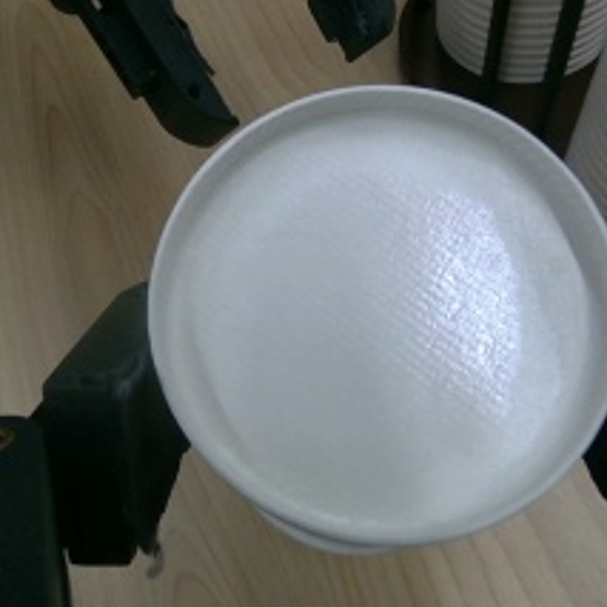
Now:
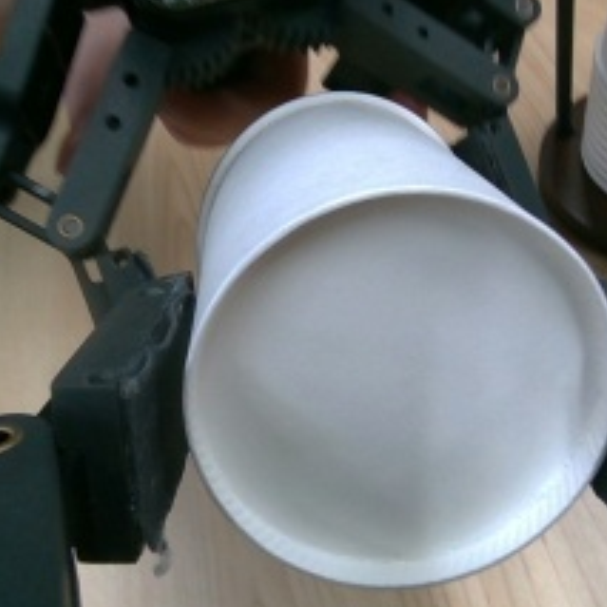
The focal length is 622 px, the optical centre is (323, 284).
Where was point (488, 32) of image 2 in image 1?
out of view
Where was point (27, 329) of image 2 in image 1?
out of view
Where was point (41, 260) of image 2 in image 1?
out of view
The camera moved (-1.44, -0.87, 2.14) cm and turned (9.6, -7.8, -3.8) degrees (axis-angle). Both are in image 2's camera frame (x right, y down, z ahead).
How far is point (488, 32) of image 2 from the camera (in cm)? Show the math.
In image 1: out of view, so can't triangulate
Depth by eye ≈ 15.9 cm
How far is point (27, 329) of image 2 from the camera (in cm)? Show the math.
In image 1: out of view, so can't triangulate
Depth by eye ≈ 29.8 cm
